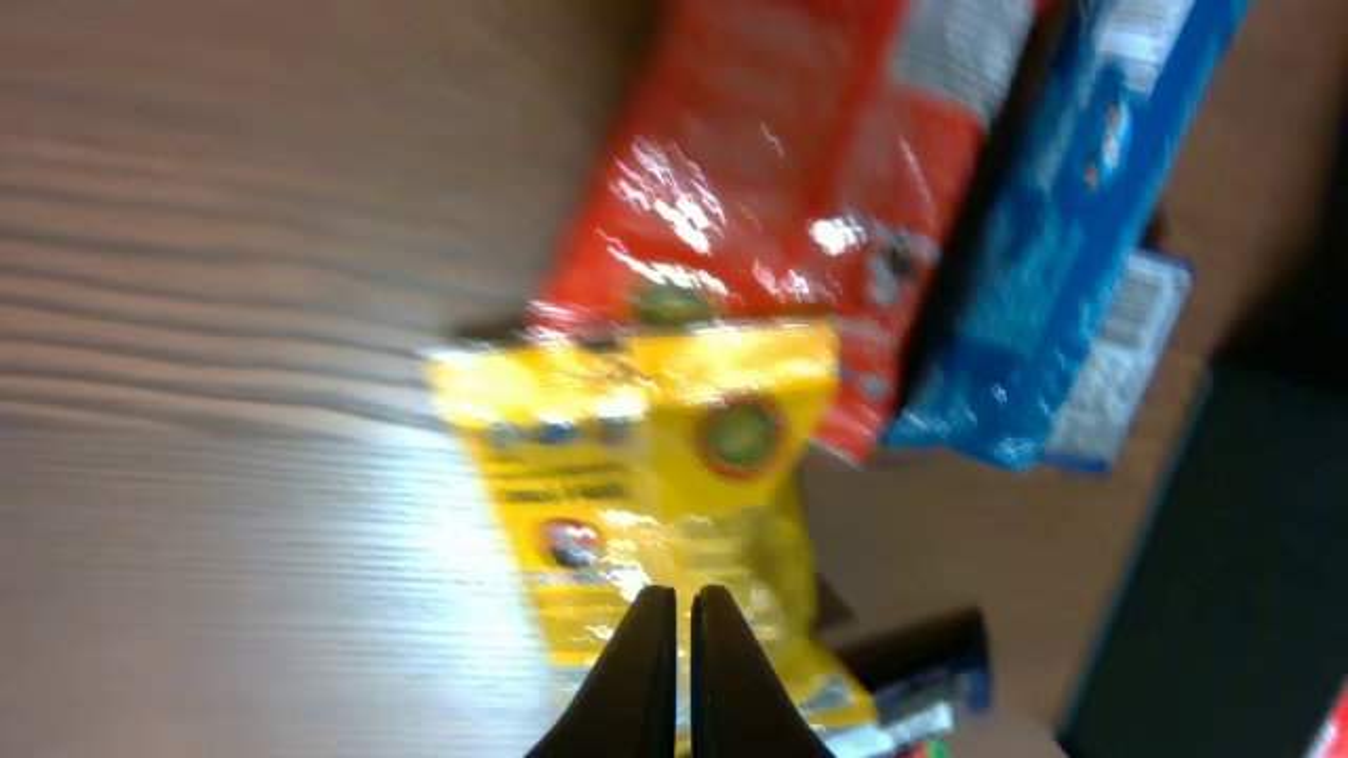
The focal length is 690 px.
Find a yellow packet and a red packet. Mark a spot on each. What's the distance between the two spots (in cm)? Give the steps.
Yellow packet: at (635, 439), depth: about 19.8 cm
Red packet: at (769, 209), depth: about 17.8 cm
Offset in the image plane: about 7.1 cm
Depth offset = 19.8 - 17.8 = 2.0 cm
Straight-line distance = sqrt(offset in the image plane^2 + depth offset^2) = sqrt(7.1^2 + 2.0^2) = 7.4 cm
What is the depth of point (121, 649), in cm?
22.0
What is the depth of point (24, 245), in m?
0.18
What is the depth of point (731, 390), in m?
0.20
